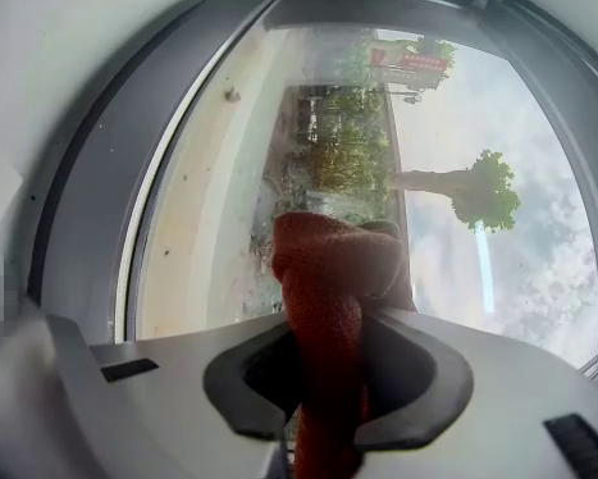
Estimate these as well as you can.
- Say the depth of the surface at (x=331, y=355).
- Depth: 3.1 in.
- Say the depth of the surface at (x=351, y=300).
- Depth: 3.2 in.
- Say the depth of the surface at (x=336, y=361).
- Depth: 3.0 in.
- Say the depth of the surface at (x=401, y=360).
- Depth: 2.4 in.
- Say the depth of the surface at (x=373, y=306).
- Depth: 3.3 in.
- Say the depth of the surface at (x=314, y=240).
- Depth: 3.4 in.
